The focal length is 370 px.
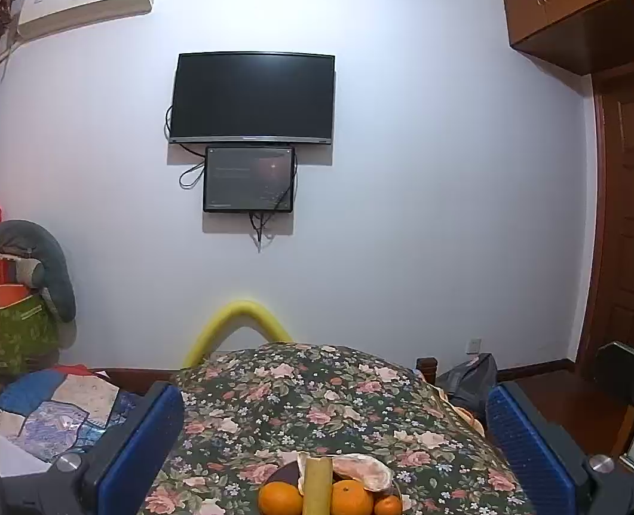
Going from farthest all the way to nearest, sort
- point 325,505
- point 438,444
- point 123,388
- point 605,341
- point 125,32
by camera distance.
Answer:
point 605,341, point 125,32, point 123,388, point 438,444, point 325,505

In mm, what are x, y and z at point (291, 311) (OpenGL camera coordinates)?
(-121, -258, -1753)

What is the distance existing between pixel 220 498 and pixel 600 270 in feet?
7.93

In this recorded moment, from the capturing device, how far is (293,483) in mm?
467

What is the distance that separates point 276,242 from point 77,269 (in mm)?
1025

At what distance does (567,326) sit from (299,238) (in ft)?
6.25

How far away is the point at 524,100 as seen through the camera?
179.5 cm

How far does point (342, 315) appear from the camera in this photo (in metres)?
1.79

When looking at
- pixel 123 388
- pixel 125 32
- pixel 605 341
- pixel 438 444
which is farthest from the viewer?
pixel 605 341

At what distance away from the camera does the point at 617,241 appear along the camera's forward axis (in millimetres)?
1690

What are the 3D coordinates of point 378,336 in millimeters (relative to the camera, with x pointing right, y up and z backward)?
(314, -401, -1837)

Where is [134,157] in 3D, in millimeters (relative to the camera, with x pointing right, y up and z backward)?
(-867, 482, -1548)

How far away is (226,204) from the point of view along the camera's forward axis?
5.124ft

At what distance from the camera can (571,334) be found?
6.781 ft

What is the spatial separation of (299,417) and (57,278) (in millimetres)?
1426

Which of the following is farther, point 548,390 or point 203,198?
point 548,390

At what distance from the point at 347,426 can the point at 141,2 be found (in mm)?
2010

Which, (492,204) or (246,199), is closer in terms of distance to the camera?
(246,199)

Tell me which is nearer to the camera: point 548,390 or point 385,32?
point 385,32

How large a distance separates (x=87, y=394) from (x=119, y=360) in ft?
2.61

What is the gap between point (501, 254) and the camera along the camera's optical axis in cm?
189.0

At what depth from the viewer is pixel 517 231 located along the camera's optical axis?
1.89m

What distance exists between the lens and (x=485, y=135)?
178.6 cm
